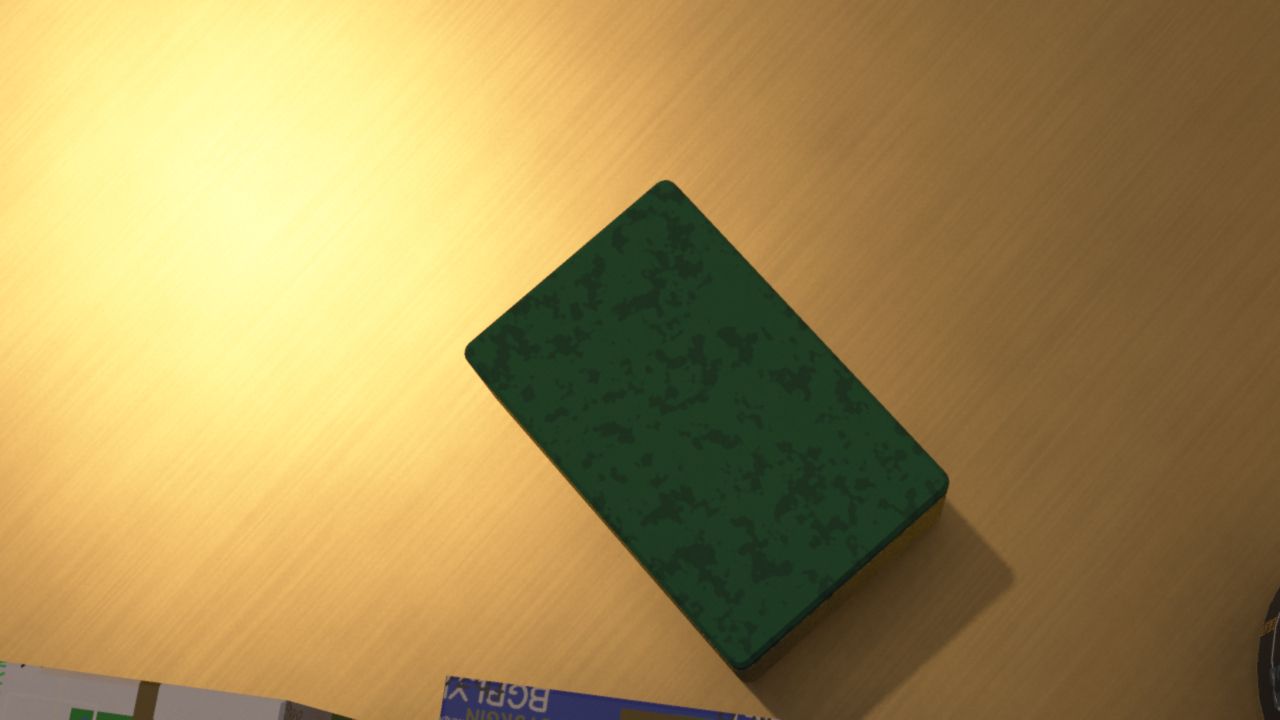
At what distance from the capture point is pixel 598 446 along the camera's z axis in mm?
392

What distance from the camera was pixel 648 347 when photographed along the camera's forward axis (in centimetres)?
39.6

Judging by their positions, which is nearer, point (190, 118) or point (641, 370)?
point (641, 370)

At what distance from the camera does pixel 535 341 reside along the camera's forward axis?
1.309 feet

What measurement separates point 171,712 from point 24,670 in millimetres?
30

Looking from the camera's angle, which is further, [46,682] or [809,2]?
[809,2]

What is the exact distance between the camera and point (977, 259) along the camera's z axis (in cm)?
43.1

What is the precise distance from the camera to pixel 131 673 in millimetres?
428

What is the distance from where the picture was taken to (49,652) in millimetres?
431

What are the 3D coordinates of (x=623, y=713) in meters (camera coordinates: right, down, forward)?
(-0.003, 0.062, 0.337)

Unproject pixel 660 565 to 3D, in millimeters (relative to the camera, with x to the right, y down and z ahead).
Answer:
(4, 41, 384)

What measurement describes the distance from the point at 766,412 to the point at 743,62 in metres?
0.099

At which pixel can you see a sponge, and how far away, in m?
[710,429], 0.390 m

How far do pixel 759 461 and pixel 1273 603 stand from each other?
4.37 inches

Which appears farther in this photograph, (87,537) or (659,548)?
(87,537)

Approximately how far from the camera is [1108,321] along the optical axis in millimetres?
425

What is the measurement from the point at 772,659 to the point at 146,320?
16.7cm

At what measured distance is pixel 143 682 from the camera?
0.362m
